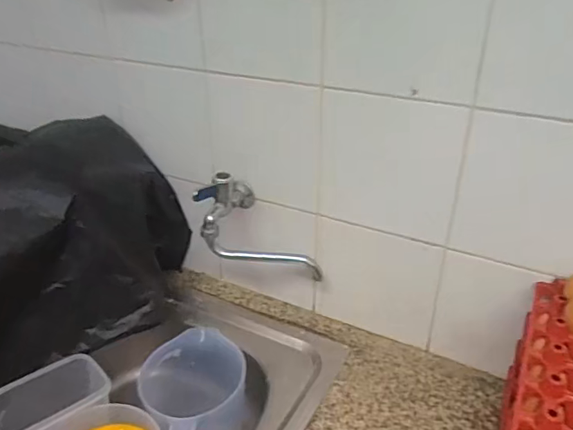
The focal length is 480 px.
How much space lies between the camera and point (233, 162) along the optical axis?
0.812 metres

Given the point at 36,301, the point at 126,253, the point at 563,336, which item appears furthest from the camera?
the point at 126,253

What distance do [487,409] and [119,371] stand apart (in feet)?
1.850

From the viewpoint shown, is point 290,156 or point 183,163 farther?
point 183,163

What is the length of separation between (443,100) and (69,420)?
64.0 cm

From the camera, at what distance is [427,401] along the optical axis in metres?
0.696

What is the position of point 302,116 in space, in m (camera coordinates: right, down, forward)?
(0.023, -0.144, 0.709)

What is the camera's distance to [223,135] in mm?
803

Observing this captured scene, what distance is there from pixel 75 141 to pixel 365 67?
44.6 cm

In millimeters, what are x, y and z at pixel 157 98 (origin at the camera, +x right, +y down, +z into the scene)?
(-226, -204, 845)

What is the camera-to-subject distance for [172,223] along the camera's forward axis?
90.9 cm

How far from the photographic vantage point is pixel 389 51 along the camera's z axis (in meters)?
0.620

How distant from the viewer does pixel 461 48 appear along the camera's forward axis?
570 millimetres

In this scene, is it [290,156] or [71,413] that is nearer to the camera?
[71,413]

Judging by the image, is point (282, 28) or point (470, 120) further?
point (282, 28)

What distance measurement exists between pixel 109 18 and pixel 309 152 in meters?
0.433

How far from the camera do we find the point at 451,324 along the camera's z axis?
0.753m

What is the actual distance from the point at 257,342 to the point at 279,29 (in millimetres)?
496

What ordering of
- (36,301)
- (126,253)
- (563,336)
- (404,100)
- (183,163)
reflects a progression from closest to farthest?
1. (563,336)
2. (404,100)
3. (36,301)
4. (126,253)
5. (183,163)

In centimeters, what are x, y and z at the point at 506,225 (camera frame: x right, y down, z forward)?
(29.1, 1.4, 63.8)

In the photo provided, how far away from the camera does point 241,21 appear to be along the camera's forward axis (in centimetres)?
69.9

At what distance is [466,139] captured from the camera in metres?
0.604

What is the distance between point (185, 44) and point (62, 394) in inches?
22.70
